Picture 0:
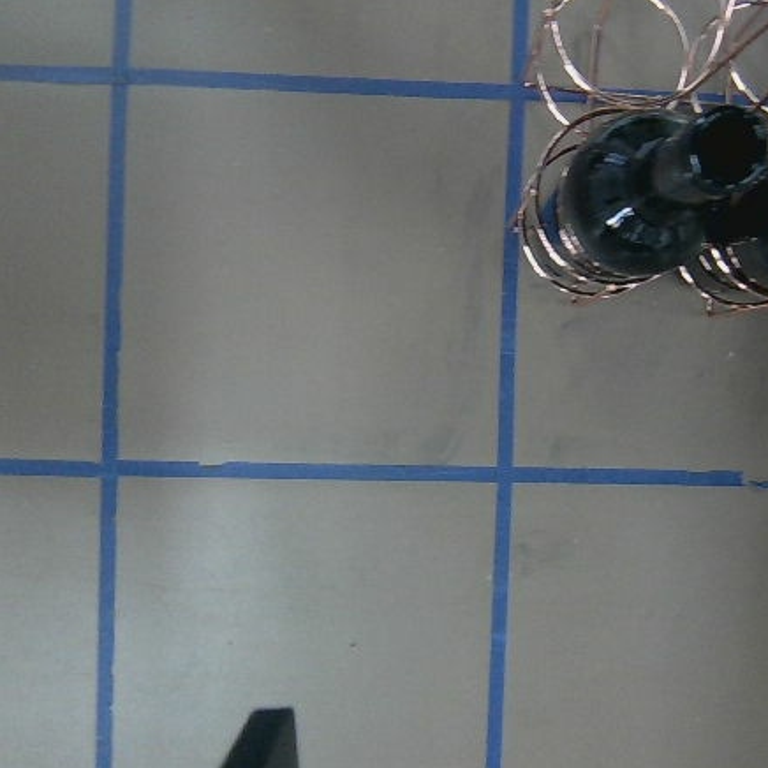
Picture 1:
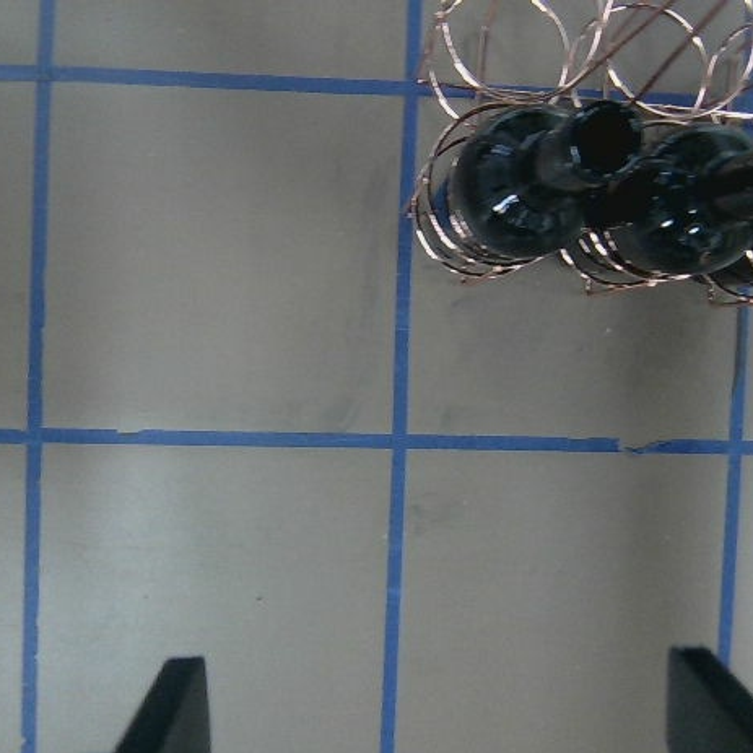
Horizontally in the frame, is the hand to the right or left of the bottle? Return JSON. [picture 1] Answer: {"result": "left"}
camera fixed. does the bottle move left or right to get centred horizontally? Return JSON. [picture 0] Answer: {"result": "left"}
